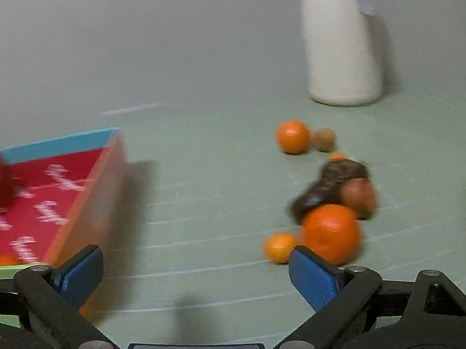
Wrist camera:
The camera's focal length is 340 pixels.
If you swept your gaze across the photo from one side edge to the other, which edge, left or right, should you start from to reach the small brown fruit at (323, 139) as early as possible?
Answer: right
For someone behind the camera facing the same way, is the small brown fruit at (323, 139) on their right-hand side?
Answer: yes
